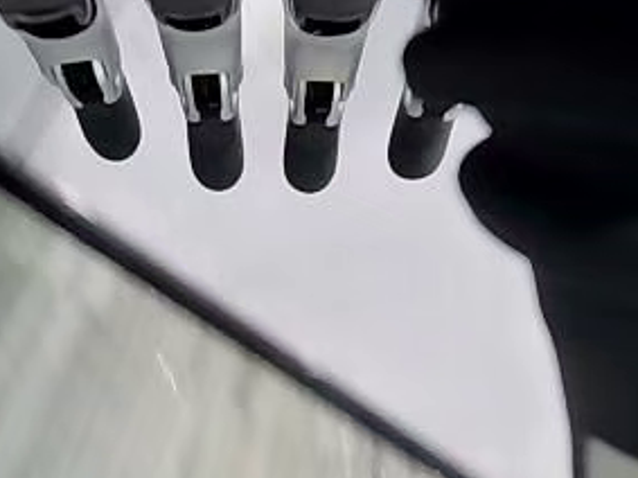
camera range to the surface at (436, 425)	102 centimeters
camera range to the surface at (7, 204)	75 centimeters
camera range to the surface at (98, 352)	75 centimeters
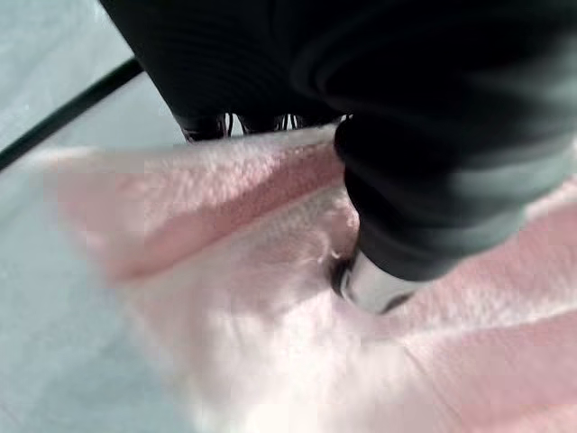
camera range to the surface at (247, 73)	8 centimeters
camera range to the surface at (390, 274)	9 centimeters
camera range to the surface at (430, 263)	8 centimeters
